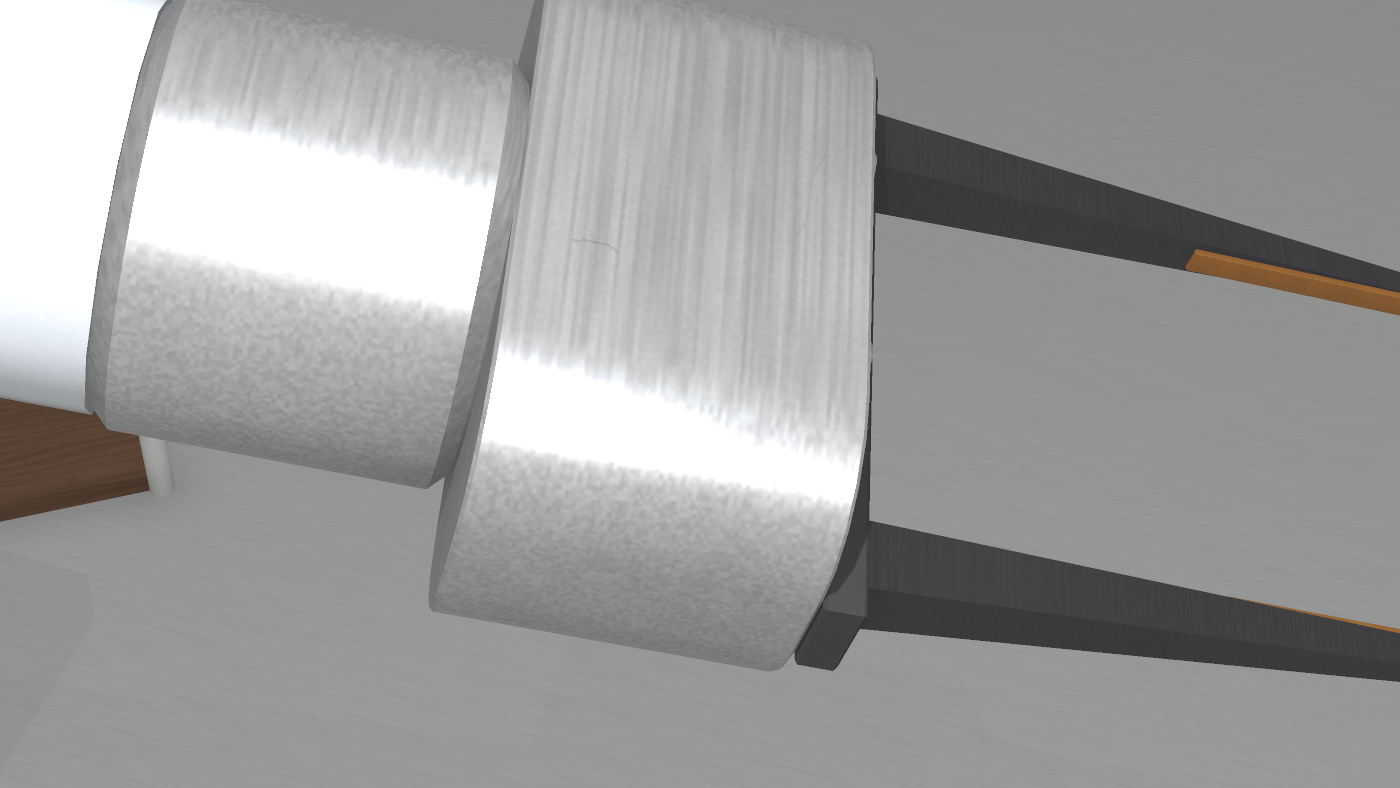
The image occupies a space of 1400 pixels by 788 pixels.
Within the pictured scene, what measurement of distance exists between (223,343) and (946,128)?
1742 mm

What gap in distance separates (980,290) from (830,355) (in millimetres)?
1582

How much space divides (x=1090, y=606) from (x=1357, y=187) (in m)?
1.739

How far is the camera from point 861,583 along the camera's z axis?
30.5 cm

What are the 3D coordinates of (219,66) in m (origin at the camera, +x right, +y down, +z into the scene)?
(-0.061, -0.042, 0.298)

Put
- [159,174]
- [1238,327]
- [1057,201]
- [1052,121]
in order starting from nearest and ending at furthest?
1. [159,174]
2. [1057,201]
3. [1238,327]
4. [1052,121]

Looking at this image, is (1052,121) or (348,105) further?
(1052,121)

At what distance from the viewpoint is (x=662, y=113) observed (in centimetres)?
31.8

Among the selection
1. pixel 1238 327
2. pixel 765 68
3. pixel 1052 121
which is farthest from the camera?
pixel 1052 121

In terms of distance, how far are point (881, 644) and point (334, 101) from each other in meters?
1.347

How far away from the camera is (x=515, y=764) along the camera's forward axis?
154.0 cm

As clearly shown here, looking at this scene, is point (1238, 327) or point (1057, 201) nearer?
point (1057, 201)

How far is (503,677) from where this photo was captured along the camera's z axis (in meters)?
1.589

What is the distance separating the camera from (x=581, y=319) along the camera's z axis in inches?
11.57

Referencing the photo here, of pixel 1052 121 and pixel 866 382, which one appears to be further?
pixel 1052 121

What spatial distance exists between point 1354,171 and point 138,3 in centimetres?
179.5

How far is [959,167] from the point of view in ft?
1.170

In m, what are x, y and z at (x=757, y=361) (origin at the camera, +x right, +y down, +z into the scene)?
(0.007, -0.004, 0.297)

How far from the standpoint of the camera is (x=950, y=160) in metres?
0.357

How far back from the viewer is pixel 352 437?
308mm

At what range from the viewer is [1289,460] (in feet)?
5.745

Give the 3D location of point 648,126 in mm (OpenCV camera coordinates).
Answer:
(-7, -36, 316)

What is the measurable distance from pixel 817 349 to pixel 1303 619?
8.1cm
